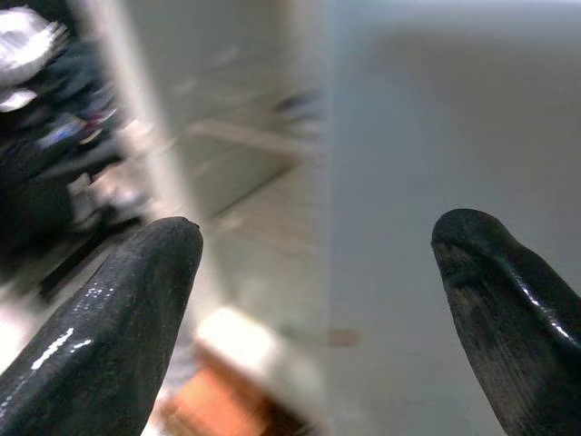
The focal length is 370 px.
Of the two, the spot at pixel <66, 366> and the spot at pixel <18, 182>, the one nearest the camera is the spot at pixel <66, 366>.
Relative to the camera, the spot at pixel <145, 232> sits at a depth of 0.083 meters.
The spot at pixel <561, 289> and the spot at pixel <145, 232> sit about 0.083 meters from each other.
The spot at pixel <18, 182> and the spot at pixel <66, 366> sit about 1.037 meters from each other.
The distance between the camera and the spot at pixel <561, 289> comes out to 0.064 meters.
